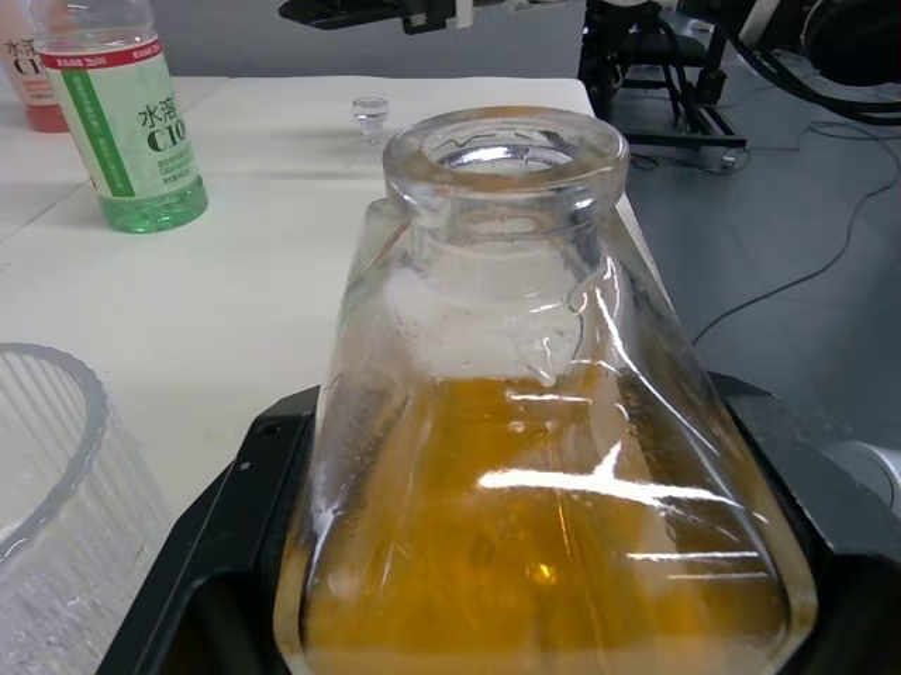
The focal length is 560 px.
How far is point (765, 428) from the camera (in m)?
0.067
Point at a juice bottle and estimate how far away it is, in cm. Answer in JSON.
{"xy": [134, 120], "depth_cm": 31.2}
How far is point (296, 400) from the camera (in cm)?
8.1
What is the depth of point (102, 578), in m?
0.099
